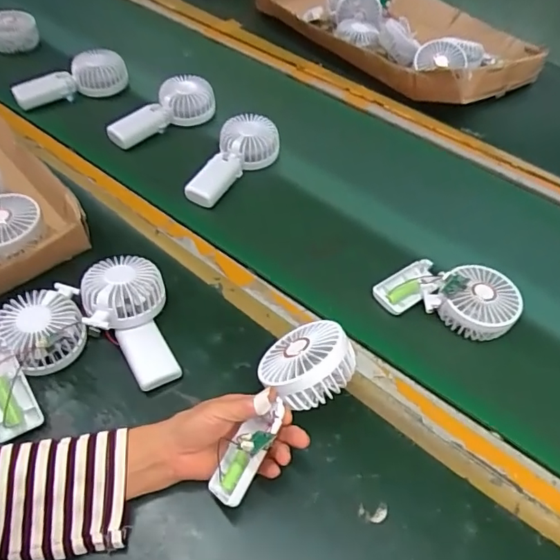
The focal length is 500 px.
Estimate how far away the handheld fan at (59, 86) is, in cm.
82.0
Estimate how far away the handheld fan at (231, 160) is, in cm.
71.1
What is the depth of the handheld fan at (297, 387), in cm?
43.7
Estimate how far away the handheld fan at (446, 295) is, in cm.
59.3
